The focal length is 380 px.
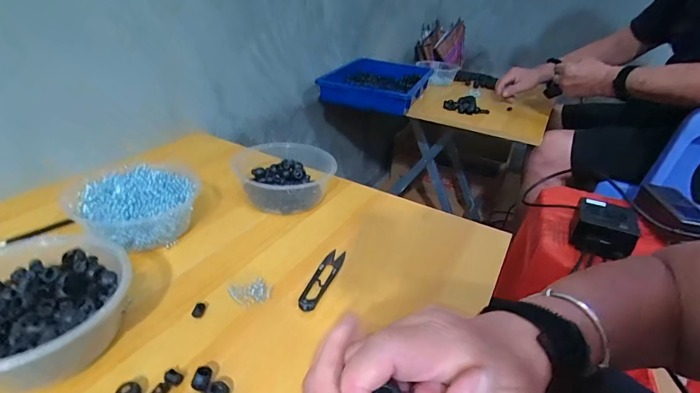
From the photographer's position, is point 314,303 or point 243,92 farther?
point 243,92

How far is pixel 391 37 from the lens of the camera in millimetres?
1423

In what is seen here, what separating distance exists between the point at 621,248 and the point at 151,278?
1.851 ft

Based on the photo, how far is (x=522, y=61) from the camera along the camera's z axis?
1450 mm

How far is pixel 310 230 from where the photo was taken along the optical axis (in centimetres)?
48.1

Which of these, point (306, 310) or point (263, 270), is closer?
point (306, 310)

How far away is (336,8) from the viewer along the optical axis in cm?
96.4

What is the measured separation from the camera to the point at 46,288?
1.077 feet

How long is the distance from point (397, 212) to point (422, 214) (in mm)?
34

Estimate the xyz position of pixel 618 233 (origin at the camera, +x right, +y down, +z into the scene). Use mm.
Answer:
(345, 48, 493)

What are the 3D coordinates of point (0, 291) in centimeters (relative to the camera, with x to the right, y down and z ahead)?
(-28.8, 7.9, 31.6)

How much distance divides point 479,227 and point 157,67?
21.81 inches

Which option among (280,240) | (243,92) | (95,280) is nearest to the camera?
(95,280)

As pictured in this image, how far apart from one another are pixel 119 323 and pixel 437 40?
1.137 meters

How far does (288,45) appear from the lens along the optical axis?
2.776 feet

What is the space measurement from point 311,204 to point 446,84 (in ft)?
2.282

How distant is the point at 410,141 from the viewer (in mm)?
1234

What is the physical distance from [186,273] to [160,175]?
131 mm

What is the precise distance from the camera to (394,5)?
4.014 ft

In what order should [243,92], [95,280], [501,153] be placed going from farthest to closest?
[501,153] > [243,92] > [95,280]

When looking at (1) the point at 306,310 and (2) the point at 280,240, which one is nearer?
(1) the point at 306,310

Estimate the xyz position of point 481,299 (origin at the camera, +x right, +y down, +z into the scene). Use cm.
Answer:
(13.6, 10.7, 39.9)

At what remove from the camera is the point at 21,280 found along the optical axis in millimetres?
328
